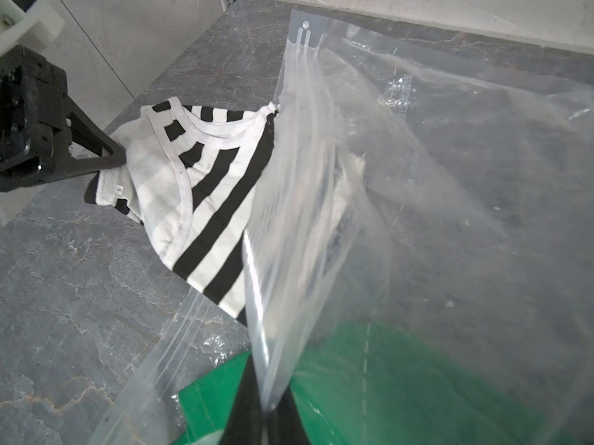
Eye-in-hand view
I'd like the distance from the camera to the spot at (21, 151).
=> 12.7 centimeters.
please estimate depth for the spot at (547, 16)
=> 30.6 centimeters.
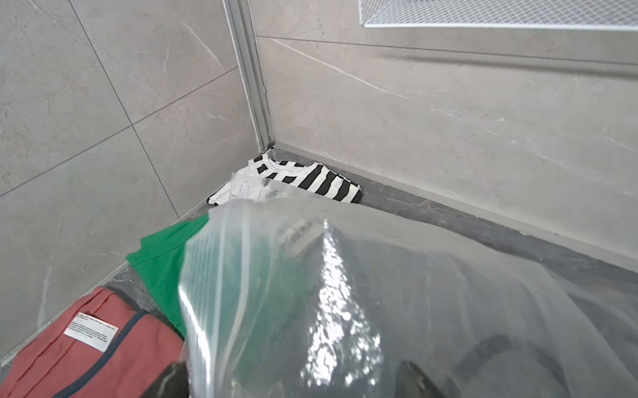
I'd like the distance from the camera to the spot at (44, 207).
=> 47.4 centimeters.
please estimate depth for the wall seen at (9, 110)
=> 40.7 centimeters.
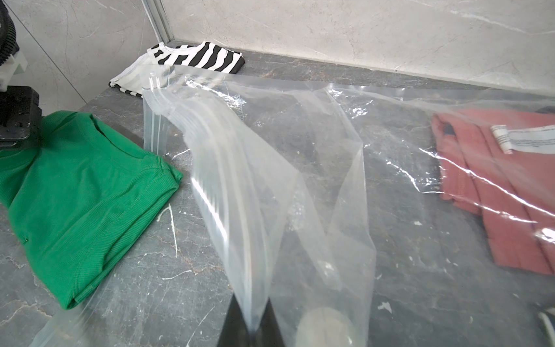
I'd like the distance from the camera to the garment seen at (88, 200).
=> 25.7 centimeters.
please estimate depth for the spot at (461, 95)
=> 35.4 centimeters.
